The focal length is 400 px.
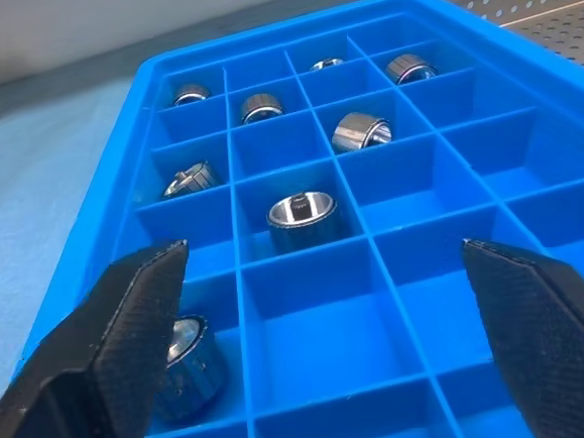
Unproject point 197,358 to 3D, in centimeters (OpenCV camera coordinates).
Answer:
(-3.4, 5.0, 14.1)

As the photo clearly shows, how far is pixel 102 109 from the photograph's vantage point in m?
0.429

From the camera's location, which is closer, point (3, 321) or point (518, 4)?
point (3, 321)

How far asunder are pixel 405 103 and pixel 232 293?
0.144 metres

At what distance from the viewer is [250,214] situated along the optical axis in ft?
0.663

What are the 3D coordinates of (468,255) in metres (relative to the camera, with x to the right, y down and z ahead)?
(0.044, 0.009, 0.100)

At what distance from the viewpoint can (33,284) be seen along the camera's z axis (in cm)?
23.3

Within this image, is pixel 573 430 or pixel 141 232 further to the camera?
pixel 141 232

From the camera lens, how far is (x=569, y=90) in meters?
0.170

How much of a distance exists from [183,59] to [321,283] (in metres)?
0.242

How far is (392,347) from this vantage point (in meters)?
0.149

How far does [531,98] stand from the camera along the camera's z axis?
192 millimetres

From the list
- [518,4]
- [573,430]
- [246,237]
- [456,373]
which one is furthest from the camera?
[518,4]

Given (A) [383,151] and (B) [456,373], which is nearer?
(B) [456,373]

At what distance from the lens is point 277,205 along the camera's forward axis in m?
0.191

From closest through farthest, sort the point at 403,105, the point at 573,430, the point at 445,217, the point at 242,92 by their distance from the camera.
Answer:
the point at 573,430 → the point at 445,217 → the point at 403,105 → the point at 242,92

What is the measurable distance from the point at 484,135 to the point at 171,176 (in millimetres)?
176

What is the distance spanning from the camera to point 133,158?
214 mm

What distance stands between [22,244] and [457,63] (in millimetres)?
314

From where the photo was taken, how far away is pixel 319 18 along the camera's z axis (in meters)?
0.311

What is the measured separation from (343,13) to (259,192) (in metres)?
0.195

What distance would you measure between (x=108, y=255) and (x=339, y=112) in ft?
0.497

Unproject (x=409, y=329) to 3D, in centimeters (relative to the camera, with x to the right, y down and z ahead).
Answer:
(3.6, 3.4, 12.1)
